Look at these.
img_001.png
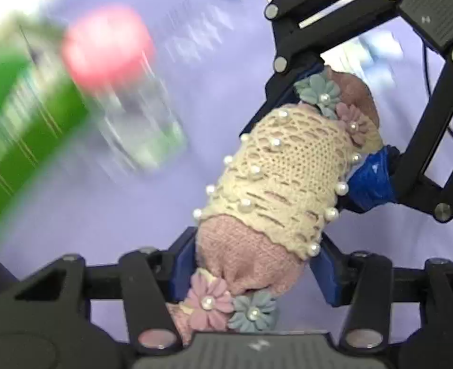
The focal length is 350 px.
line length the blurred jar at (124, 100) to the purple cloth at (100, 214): 0.10 meters
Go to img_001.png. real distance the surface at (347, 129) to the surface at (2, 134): 0.30 meters
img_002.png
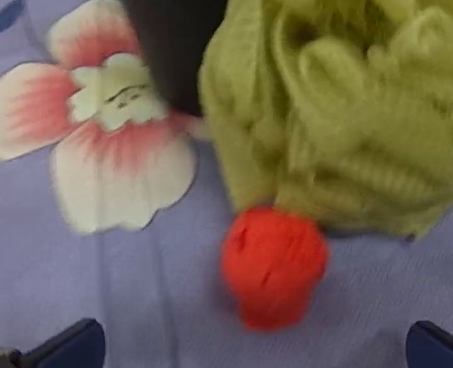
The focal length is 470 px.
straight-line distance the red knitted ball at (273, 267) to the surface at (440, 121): 0.07 meters
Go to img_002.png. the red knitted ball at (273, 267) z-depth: 0.15 meters
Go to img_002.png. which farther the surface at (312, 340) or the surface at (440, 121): the surface at (312, 340)
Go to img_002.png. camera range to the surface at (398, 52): 0.11 meters
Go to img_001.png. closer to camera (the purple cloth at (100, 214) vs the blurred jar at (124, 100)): the blurred jar
